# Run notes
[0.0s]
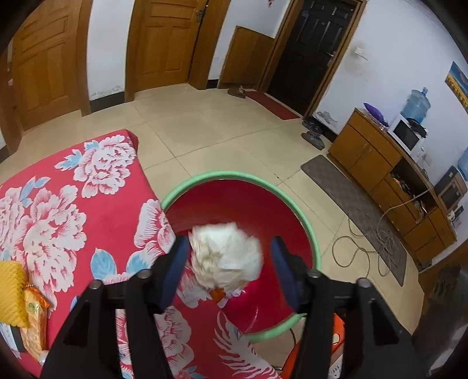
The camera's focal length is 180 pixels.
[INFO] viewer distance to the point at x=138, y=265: 157 millimeters
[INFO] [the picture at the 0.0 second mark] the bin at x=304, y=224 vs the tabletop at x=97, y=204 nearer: The tabletop
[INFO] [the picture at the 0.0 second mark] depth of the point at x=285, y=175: 1209 millimeters
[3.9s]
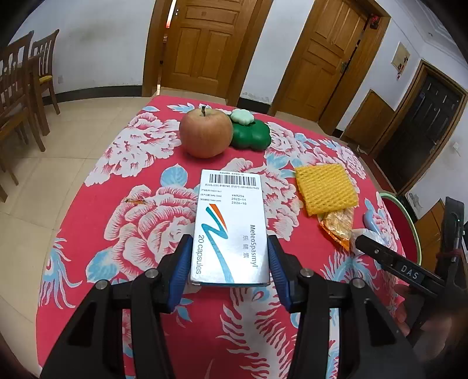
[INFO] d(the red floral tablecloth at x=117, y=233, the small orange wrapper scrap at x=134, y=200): 41 millimeters
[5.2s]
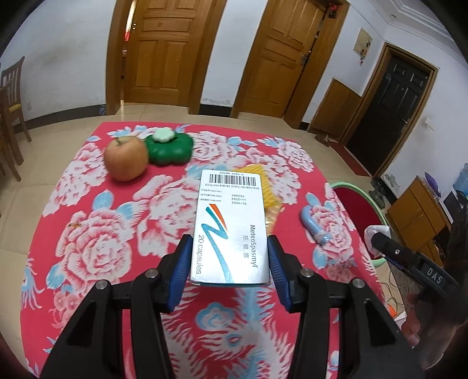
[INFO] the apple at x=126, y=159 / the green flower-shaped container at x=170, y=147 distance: 90 millimeters
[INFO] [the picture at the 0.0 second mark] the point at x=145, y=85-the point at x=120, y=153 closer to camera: The point at x=120, y=153
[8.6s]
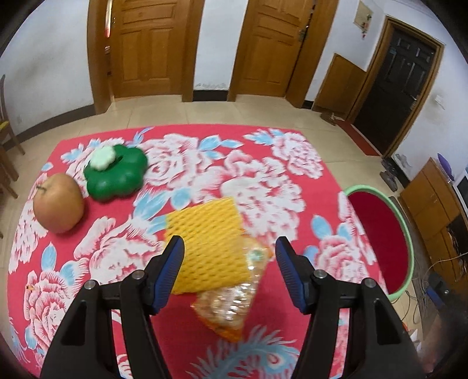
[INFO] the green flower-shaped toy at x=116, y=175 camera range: 184 millimeters
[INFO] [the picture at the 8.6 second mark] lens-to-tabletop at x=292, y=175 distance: 273 millimeters
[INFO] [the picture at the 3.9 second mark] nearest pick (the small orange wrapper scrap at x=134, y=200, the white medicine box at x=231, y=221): The white medicine box
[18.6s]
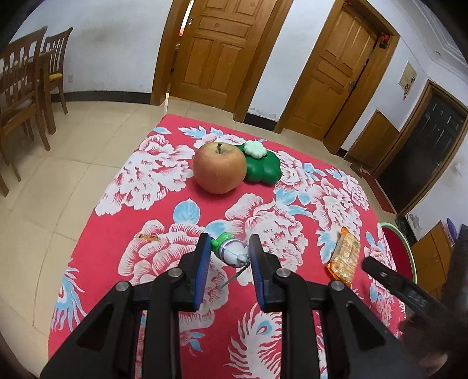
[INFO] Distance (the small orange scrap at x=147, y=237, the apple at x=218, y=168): 110 millimeters
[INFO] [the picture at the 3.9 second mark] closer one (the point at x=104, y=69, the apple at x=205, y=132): The apple at x=205, y=132
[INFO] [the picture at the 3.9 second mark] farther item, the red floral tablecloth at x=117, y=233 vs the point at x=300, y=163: The point at x=300, y=163
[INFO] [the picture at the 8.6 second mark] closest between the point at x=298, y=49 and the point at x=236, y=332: The point at x=236, y=332
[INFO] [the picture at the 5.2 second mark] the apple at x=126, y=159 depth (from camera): 207 millimeters
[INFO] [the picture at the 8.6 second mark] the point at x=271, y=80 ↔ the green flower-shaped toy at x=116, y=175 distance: 2218 millimeters
